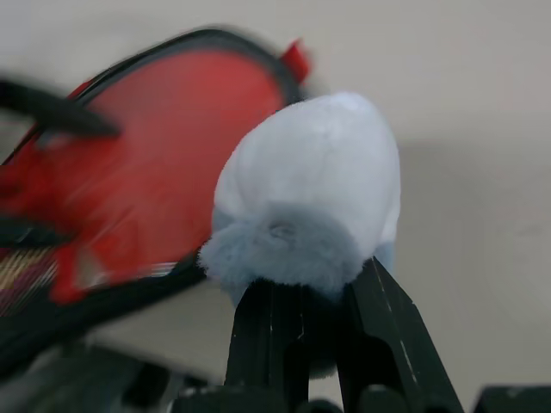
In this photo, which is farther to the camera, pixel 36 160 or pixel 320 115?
pixel 36 160

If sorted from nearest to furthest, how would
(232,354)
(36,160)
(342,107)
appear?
(232,354)
(342,107)
(36,160)

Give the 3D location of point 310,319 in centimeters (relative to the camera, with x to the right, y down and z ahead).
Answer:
(0.7, 2.2, 6.7)

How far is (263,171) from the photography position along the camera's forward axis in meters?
0.074

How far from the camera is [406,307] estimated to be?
62mm

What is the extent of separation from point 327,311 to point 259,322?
0.015 meters

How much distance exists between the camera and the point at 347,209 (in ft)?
0.212

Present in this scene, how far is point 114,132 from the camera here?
0.190 meters

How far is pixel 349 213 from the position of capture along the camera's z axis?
0.064m

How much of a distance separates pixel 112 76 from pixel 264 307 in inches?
7.94

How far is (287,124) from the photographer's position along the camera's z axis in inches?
3.17

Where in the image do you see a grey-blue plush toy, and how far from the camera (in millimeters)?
(318, 173), 67 millimeters

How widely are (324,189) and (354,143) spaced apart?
1.6 centimetres

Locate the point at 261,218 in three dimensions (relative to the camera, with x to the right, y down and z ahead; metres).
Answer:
(-0.002, 0.002, 0.064)

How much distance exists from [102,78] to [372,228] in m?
0.207

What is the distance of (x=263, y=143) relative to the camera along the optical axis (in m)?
0.081

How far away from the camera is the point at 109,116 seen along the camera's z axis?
0.197 meters

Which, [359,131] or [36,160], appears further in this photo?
[36,160]
